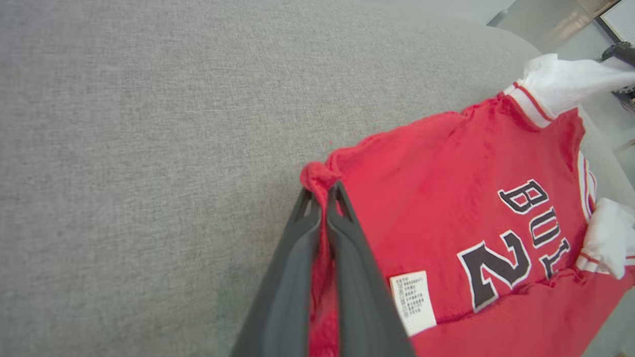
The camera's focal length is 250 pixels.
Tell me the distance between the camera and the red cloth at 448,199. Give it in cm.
Maybe 19.5 centimeters.
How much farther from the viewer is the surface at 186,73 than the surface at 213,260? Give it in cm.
Roughly 3.3 centimeters farther from the camera.
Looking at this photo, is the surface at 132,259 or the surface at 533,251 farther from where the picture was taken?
Farther: the surface at 533,251
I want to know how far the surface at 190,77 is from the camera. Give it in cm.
The surface at 190,77 sits about 16.2 centimeters away.
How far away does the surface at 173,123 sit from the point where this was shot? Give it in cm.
It's roughly 14.7 centimeters from the lens.
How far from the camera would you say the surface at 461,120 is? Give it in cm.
That's 22.9 centimeters.
